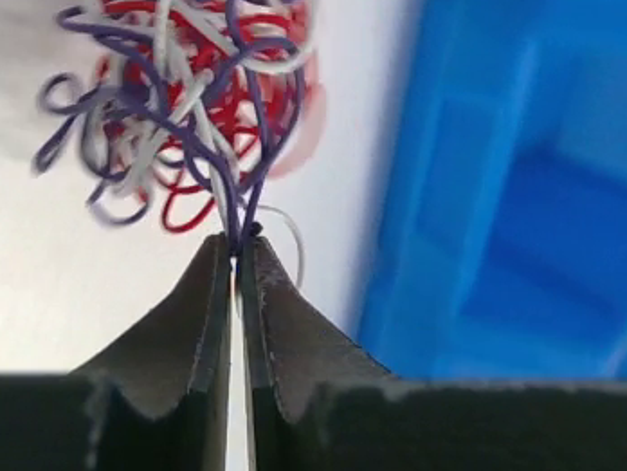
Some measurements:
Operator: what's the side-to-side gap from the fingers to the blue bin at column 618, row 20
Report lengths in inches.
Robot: right: 5.1 inches
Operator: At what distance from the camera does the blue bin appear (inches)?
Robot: about 9.5 inches
